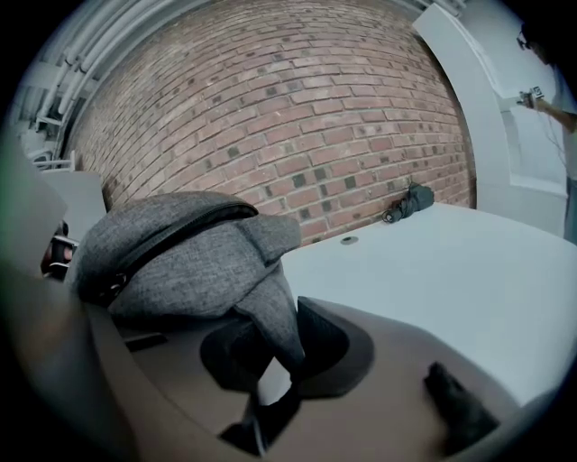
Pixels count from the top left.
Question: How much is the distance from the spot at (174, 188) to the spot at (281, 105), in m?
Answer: 0.516m

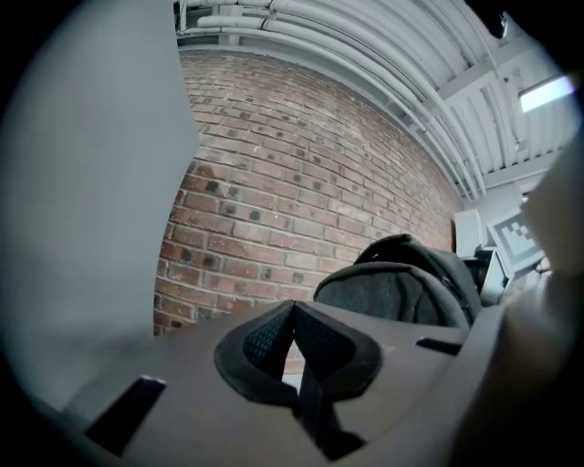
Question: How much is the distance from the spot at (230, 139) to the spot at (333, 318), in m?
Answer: 0.609m

